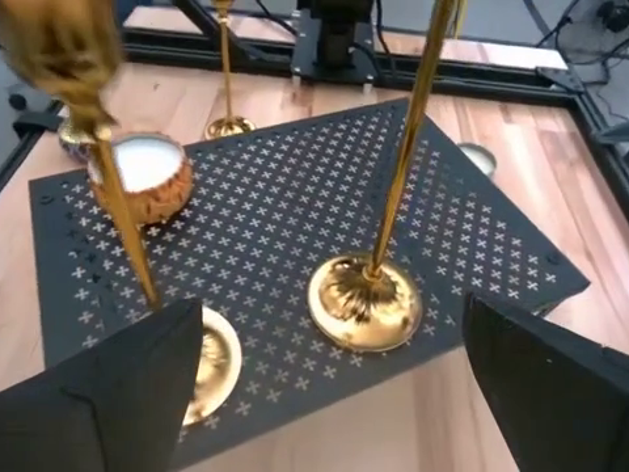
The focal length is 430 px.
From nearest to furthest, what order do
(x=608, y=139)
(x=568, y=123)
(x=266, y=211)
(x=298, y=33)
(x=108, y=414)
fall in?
(x=108, y=414) < (x=266, y=211) < (x=608, y=139) < (x=568, y=123) < (x=298, y=33)

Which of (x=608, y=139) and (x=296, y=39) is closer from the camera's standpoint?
(x=608, y=139)

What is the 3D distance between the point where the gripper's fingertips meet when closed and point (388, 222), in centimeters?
9.8

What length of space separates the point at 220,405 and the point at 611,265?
1.494ft

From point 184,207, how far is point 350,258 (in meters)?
0.119

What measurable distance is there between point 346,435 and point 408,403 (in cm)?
6.0

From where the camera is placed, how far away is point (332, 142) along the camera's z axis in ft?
1.136

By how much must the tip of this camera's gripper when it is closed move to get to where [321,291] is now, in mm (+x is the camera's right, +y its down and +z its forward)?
(-2, 13, 139)

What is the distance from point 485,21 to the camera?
2.789 meters

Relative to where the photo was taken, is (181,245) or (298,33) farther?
(298,33)

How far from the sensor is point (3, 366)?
1.108 ft

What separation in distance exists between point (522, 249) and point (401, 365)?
12.7 cm

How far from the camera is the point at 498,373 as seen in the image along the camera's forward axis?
9.2 cm

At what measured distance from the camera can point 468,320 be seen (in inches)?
4.16

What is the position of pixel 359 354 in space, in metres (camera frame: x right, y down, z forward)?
(0.024, 0.065, 0.232)

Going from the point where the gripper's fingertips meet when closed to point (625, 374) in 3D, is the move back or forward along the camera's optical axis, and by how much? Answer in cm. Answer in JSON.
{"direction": "back", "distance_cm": 4.3}

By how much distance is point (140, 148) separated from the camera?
0.270 metres

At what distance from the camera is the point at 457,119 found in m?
0.615

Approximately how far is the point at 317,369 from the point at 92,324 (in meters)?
0.126

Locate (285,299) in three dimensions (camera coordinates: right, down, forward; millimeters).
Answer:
(-18, 38, 251)

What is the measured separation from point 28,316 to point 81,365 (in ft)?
1.246

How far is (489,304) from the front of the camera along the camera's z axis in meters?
0.096

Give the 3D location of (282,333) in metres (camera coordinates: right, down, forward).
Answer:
(-0.018, 0.055, 0.236)

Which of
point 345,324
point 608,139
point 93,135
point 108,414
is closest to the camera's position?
point 108,414

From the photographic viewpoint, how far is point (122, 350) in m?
0.068

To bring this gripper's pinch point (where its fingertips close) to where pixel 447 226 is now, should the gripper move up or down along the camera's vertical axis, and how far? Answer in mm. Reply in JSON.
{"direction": "up", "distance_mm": 26}
